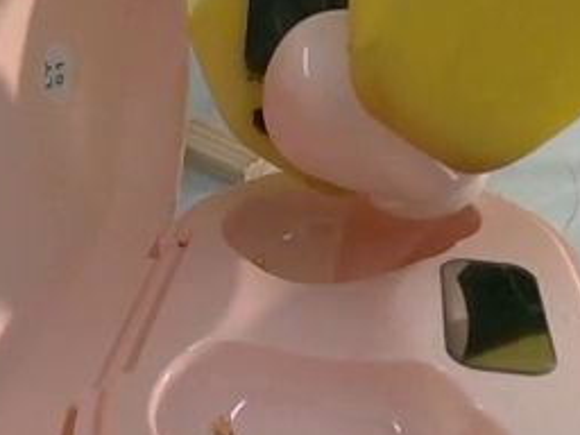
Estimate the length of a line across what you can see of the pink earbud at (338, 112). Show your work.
Actual size: about 1.9 cm
Opposite edges: (282, 44), (425, 216)
Apparent size = sqrt((425 - 282)^2 + (216 - 44)^2) = 224 px
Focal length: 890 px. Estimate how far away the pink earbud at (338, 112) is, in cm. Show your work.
Distance = focal length * actual size / apparent size = 890 * 1.9 / 224 = 7.5 cm
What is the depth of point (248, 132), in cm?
8.3
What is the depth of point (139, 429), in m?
0.07
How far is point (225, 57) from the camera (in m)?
0.09
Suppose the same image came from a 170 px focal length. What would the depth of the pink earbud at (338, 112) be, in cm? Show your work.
Distance = focal length * actual size / apparent size = 170 * 1.9 / 224 = 1.4 cm
